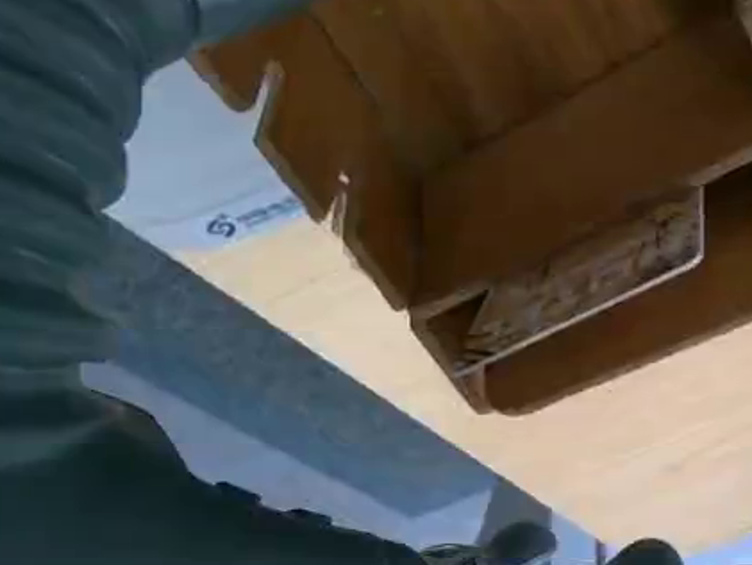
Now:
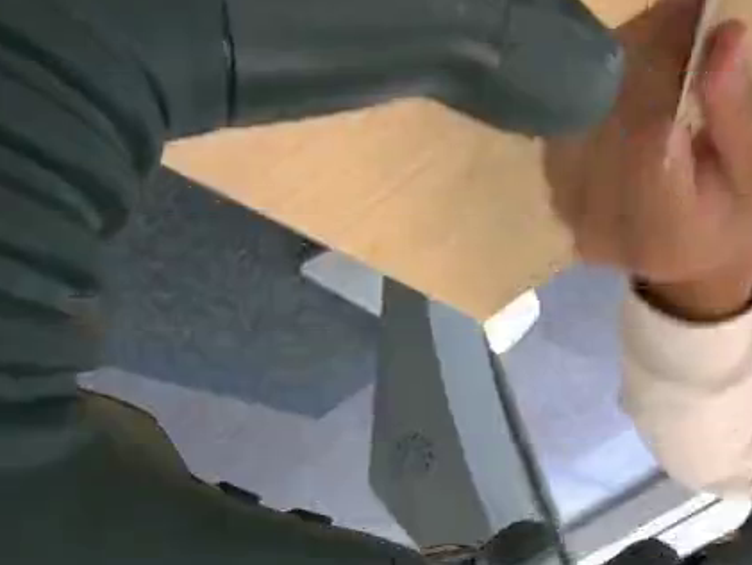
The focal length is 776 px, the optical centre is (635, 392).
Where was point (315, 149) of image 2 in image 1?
[559, 427]
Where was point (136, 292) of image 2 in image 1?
[292, 375]
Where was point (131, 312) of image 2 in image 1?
[281, 390]
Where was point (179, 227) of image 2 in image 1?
hidden
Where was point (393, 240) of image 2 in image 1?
[593, 498]
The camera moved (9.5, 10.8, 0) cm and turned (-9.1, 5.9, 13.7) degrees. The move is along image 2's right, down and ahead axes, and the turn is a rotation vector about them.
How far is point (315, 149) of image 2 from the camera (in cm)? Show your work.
Same point in image 1: (559, 427)
Lens distortion: small
With the camera's turn undone = (559, 427) rotated by (9.1, -5.9, -13.7) degrees = (473, 331)
Disparity in y = 331 - 149 = 182 px
Pixels from centre = 331 - 392 = -61 px
Depth = (focal length · move down - pixels from centre · move ahead) / disparity = (776 · 10.8 - (-61) · 0) / 182 = (8380.8 - 0) / 182 = 8380.8 / 182 = 46.0 cm
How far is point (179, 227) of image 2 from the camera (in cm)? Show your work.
Same point in image 1: hidden, so can't triangulate
Depth by eye ≈ 143.9 cm
